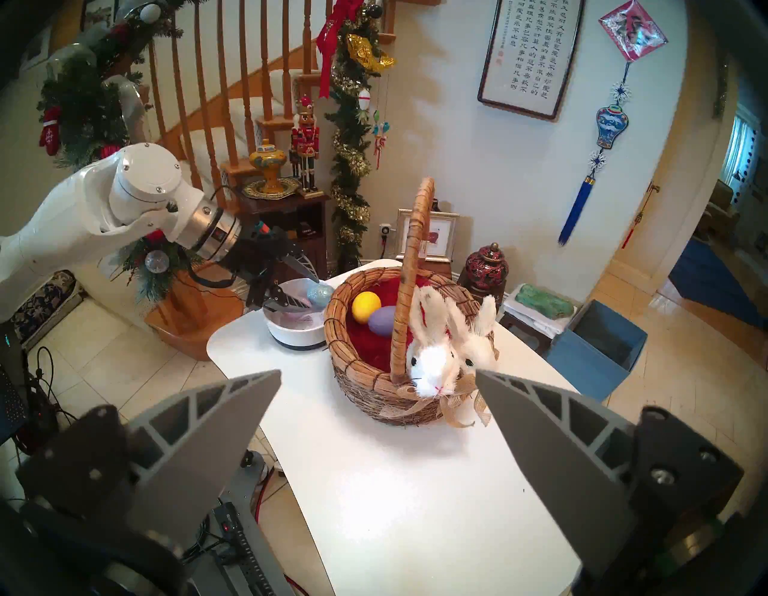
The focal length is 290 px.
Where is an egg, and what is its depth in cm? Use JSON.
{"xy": [366, 303], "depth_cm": 39.7}
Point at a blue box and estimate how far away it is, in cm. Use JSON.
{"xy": [595, 352], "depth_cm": 115.7}
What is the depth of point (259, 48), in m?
1.06
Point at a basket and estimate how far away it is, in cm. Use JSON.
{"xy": [385, 396], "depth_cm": 31.3}
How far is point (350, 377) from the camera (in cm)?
32.2
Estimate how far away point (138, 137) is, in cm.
65.2
